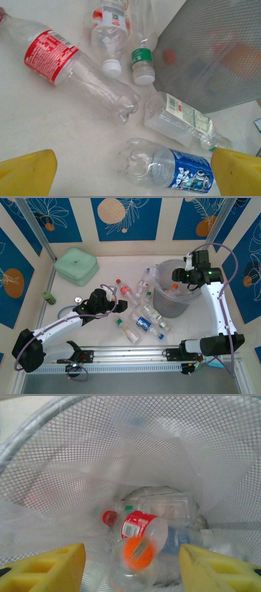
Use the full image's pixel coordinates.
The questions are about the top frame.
In the wrist-mounted camera's picture, how far above or below the tool's aim does the blue-labelled bottle at pixel x=171, y=168 appear? Tell me briefly.
Nudge it 4.4 inches down.
In the wrist-mounted camera's picture, how far above or below the tool's aim does the red-labelled bottle at pixel x=78, y=69 appear? Tell me briefly.
Nudge it 0.5 inches up.
Estimate how far from the lens the blue-labelled bottle at pixel x=171, y=168 is. Tell me briefly.
Approximately 8.6 inches.
Estimate how much forward motion is left before the fingertips draw level with the red-labelled bottle at pixel x=78, y=69. Tell me briefly.
5.5 inches along the approach axis.
Which way should the end effector shift to line up with the blue-labelled bottle at pixel x=171, y=168, left or right? Tell me briefly.
I'm going with right.
If the gripper were to line up with the red-labelled bottle at pixel x=78, y=69, would it shift left or right? Tell me briefly.
Easy: left.
